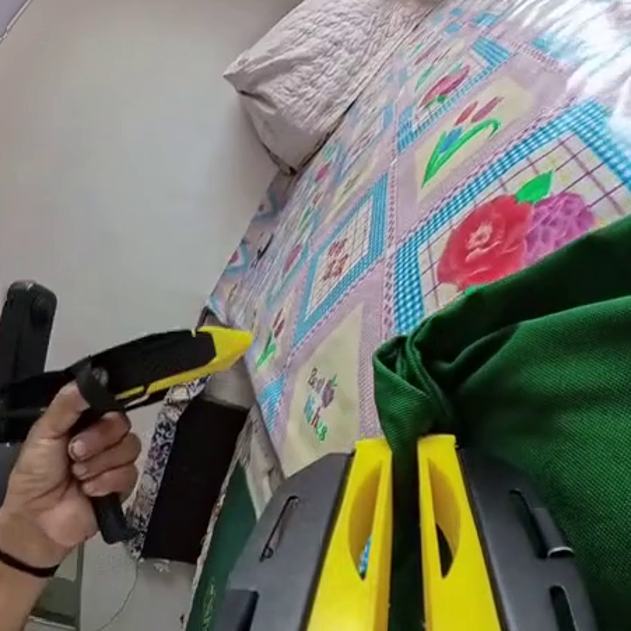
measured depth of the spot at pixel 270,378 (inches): 28.0
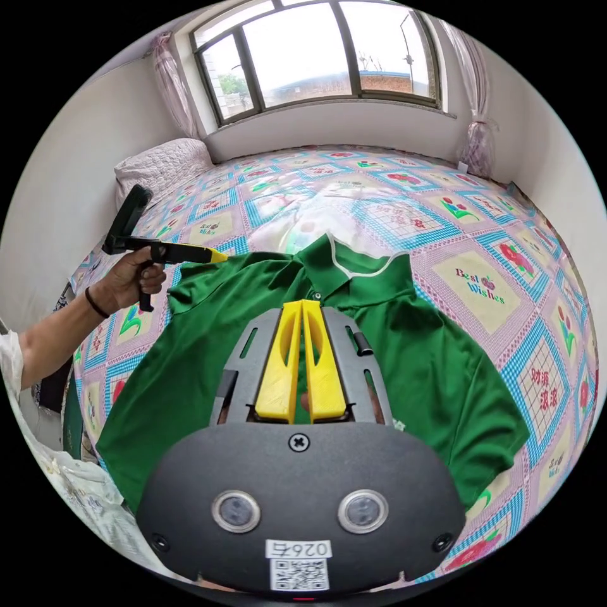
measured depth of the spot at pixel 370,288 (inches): 10.2
